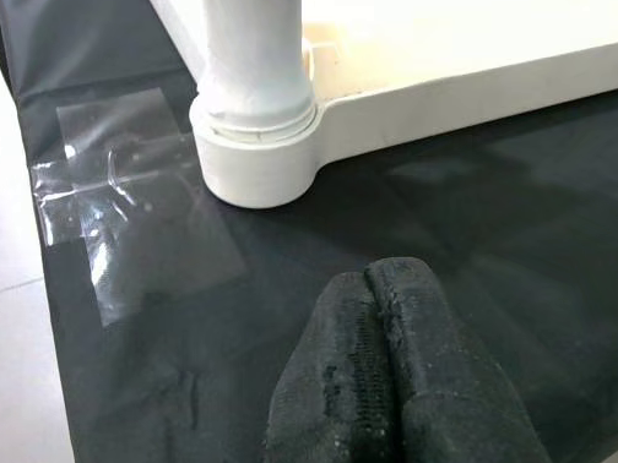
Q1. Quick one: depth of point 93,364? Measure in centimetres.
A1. Depth: 17.5 centimeters.

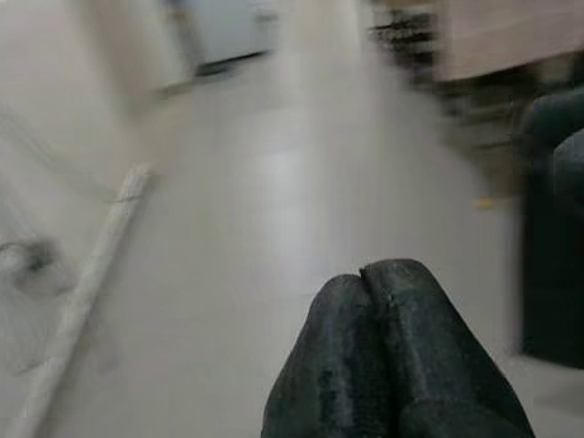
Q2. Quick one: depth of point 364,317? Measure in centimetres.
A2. Depth: 7.5 centimeters.

